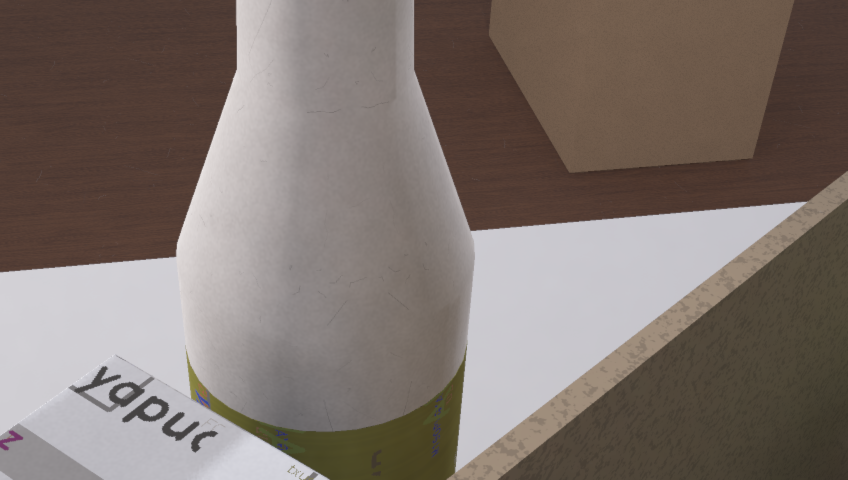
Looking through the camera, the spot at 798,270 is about 7.2 inches away.
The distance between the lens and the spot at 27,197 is 60.2 inches.
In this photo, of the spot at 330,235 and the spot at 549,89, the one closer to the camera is the spot at 330,235.
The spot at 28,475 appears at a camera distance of 7.0 inches.
